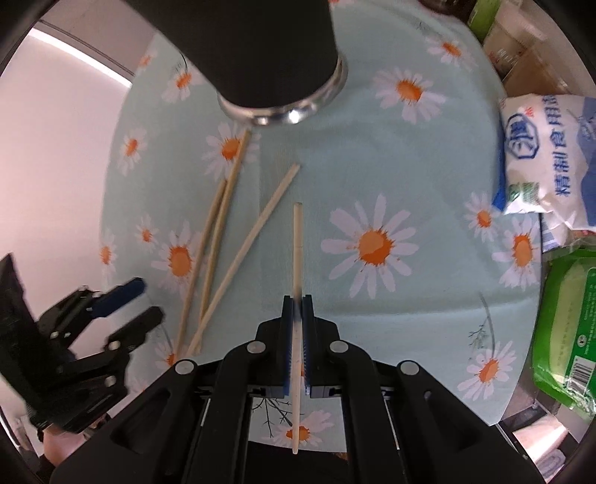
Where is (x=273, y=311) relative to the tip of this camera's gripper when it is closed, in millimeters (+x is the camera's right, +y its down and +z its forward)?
(-16, 10, 30)

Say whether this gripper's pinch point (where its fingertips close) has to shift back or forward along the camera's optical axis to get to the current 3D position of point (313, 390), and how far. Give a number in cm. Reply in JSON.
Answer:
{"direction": "back", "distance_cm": 6.2}

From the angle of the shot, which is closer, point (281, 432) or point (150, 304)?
point (281, 432)

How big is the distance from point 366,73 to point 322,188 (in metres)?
0.113

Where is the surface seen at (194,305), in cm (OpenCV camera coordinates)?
(-8.5, 4.9, 17.5)

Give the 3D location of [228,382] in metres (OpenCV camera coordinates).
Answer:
(-0.021, 0.042, 0.060)

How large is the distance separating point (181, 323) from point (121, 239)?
0.122 m

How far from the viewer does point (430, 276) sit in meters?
0.135

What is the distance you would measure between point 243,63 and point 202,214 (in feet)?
0.389

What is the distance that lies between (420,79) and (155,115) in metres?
0.272

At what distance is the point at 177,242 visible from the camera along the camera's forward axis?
0.589ft

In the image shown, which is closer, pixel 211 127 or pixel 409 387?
pixel 409 387

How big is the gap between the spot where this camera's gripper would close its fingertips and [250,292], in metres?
0.048

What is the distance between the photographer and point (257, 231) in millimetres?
161

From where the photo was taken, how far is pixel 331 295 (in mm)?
151

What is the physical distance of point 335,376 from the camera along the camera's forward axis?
7.0cm

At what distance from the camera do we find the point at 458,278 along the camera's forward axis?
0.426 feet

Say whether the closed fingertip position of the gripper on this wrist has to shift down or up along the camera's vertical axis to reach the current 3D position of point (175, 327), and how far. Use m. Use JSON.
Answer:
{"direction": "down", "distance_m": 0.038}

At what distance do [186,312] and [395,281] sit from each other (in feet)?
0.550

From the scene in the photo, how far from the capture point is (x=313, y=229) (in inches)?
6.04

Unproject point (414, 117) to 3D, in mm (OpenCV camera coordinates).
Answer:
(90, -98, 136)

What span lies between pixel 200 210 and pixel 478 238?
217mm

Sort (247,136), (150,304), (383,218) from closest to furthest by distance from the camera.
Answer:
(383,218), (247,136), (150,304)

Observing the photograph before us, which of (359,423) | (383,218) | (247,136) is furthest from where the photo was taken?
(247,136)

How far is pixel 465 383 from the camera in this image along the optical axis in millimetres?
124

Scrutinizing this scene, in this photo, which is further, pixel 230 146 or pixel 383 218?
pixel 230 146

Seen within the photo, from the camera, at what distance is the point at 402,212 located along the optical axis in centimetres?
14.0
